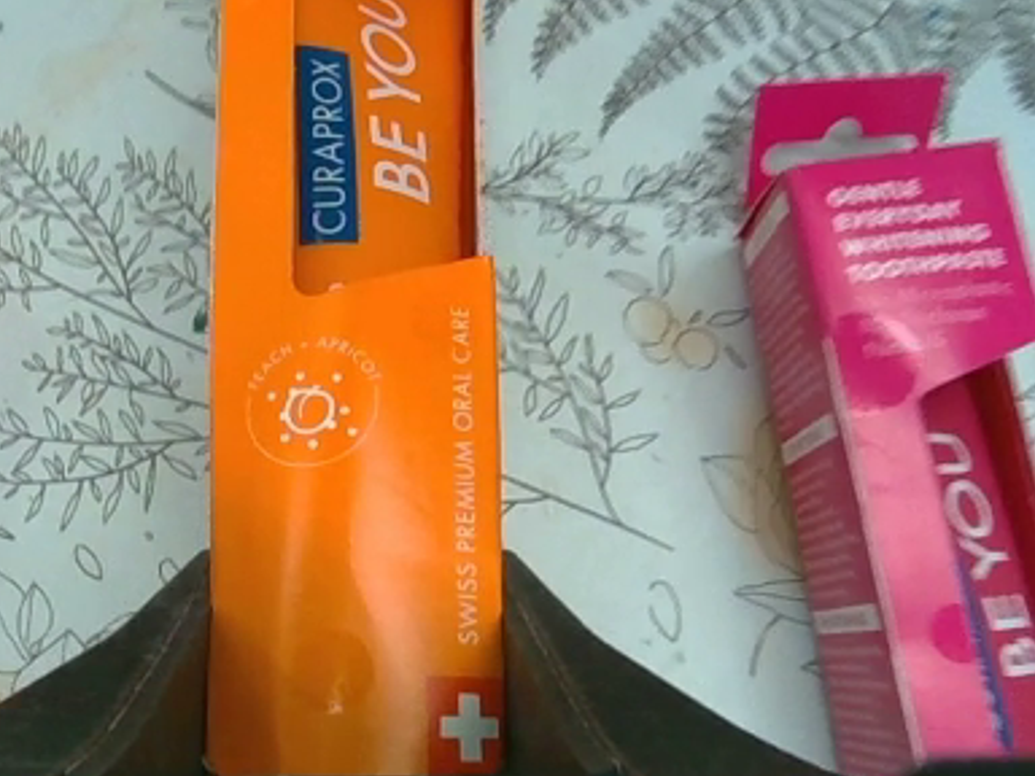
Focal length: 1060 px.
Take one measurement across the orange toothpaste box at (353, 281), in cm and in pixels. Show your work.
Actual size ≈ 3.5 cm
Endpoints: (214, 281), (491, 281)
Size in the image = 491 - 214 = 277 px
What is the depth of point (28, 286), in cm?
20.6
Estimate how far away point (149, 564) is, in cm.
19.4
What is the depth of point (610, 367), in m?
0.199
